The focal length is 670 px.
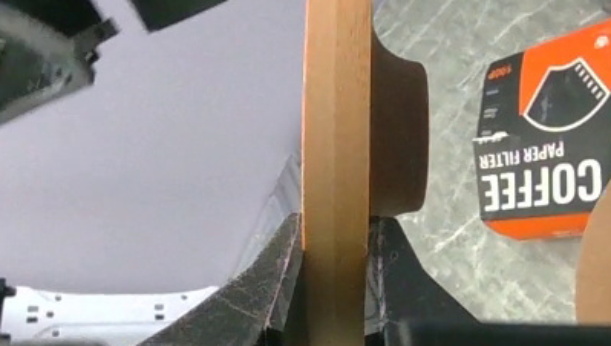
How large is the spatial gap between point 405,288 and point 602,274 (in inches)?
5.94

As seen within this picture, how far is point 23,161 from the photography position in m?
0.840

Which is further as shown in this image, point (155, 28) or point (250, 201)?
point (250, 201)

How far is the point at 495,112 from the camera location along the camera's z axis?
0.508m

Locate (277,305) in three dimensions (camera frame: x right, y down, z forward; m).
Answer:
(-0.004, 0.018, 0.093)

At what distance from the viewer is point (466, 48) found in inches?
25.48

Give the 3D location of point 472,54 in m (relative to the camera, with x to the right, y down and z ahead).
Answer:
(0.164, -0.116, 0.635)

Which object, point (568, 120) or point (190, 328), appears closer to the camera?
point (190, 328)

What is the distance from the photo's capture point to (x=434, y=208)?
64.6 cm

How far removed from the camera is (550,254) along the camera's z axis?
50.7cm

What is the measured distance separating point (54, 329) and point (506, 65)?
448 millimetres

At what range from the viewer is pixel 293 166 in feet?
3.070

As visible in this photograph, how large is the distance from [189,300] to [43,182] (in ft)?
1.012

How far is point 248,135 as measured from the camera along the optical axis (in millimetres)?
906

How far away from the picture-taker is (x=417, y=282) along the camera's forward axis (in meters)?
0.099

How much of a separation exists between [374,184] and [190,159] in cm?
77.8

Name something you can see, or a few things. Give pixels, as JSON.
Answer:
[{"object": "wooden ring", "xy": [336, 55]}]

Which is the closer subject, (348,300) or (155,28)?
(348,300)
